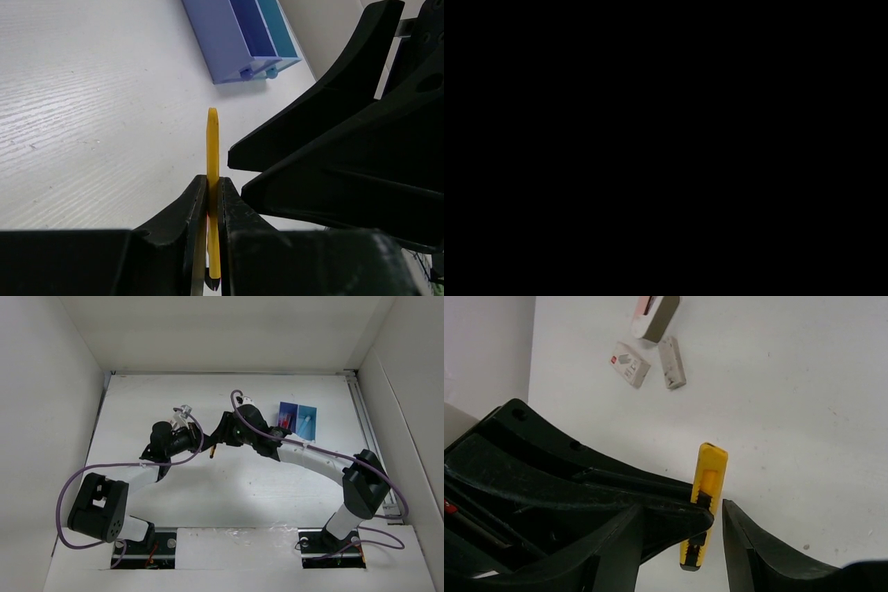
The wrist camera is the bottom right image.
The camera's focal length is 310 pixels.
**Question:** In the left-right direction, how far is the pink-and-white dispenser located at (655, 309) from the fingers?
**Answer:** Looks like 3.3 centimeters left.

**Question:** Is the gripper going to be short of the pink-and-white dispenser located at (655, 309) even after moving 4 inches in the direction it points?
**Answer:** yes

